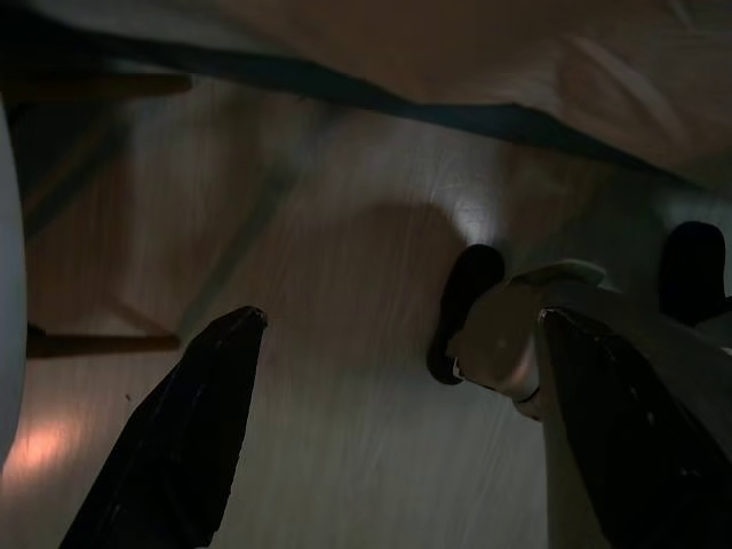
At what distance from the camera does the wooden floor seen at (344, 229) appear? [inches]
23.6
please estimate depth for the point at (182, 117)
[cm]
58.5
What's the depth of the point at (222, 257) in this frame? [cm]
60.3
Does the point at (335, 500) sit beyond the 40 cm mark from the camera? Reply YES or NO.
YES
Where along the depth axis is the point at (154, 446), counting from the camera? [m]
0.068
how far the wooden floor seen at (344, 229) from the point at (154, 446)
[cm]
53.7
